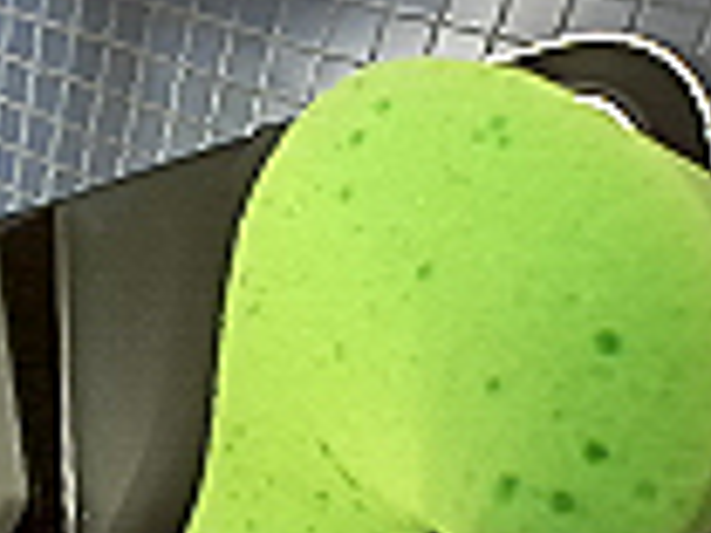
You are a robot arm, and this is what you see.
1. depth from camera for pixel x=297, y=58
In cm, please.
61.8 cm.
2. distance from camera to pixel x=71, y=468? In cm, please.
41.5 cm.
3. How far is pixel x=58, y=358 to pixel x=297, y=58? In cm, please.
36.9 cm.
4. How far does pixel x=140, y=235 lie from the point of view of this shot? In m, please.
0.416 m.
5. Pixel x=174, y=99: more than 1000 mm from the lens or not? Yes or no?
No.
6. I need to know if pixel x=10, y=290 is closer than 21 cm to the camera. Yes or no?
No.
